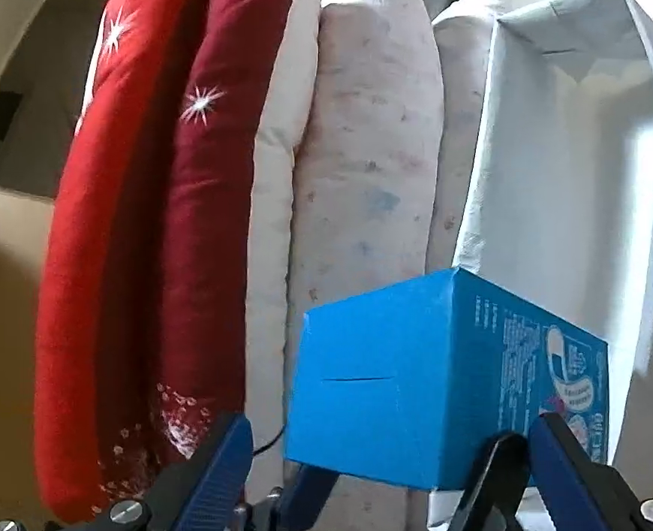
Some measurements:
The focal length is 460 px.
Measure how far the surface at (x=219, y=212) and the surface at (x=574, y=149) are from each other. [centimeters] A rough figure will do. Return JSON.
Answer:
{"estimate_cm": 27}
Measure how far the surface at (x=585, y=185) and the surface at (x=230, y=132) are from each other. [centimeters] A rough figure will do. Return JSON.
Answer:
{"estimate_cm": 27}
Measure how far the surface at (x=175, y=1) and the surface at (x=369, y=460) are from each other. [centimeters] A rough figure will do. Return JSON.
Answer:
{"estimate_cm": 37}
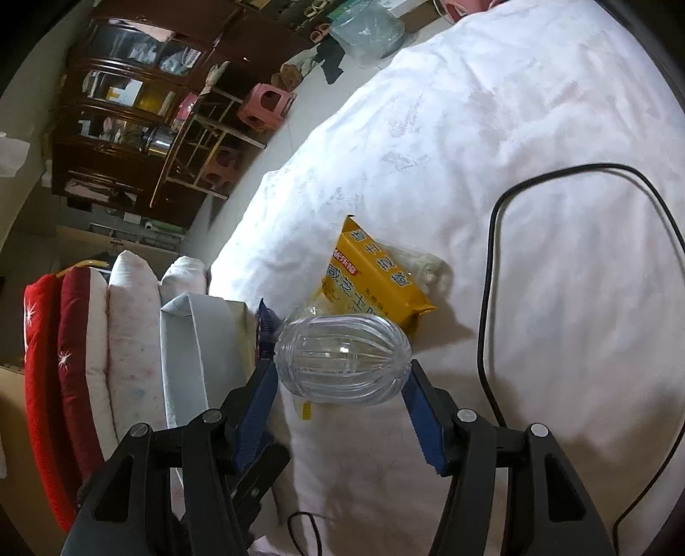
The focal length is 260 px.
Measure how far the surface at (x=168, y=212) and the surface at (x=492, y=236) are from each other. [centimeters] A rough figure will do. Return JSON.
Answer:
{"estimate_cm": 280}
Measure how far the surface at (x=174, y=110) and the surface at (x=269, y=182) are from each other. [centimeters] A rough figure will do. Return JSON.
Answer:
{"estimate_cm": 184}
Measure how far the surface at (x=482, y=199) and the surface at (x=497, y=170) are from each other. [centimeters] A rough figure will do. Return JSON.
Answer:
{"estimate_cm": 3}
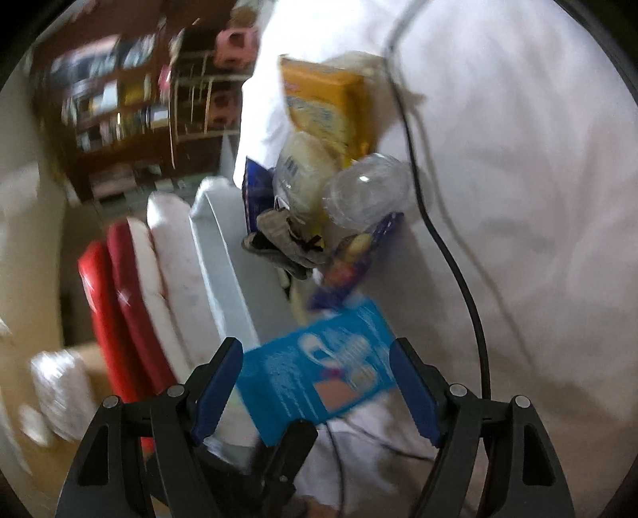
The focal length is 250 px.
Measure how far the surface at (x=117, y=313) and the surface at (x=441, y=400) are from each other. [centimeters] A rough figure will do. Return JSON.
Answer:
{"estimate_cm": 51}
Measure how far the surface at (x=400, y=420) and the surface at (x=201, y=317) are from each other. [centimeters] A rough figure will do. Return JSON.
Answer:
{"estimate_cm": 37}
Measure how far the surface at (x=465, y=224) and the surface at (x=263, y=485) are from each other. [centimeters] A rough figure will do. Return JSON.
Answer:
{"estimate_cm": 17}
